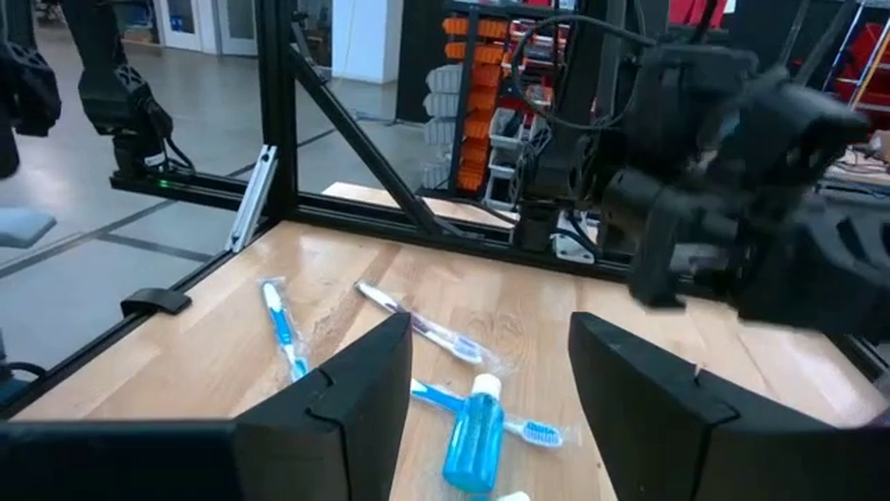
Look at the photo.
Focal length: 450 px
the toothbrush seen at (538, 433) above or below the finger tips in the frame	below
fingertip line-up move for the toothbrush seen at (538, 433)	6.0cm to the right; 19.4cm down
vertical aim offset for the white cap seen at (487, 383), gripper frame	17.2cm down
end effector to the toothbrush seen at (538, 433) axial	17.6cm
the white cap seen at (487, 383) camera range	36.4cm
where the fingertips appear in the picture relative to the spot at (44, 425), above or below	above
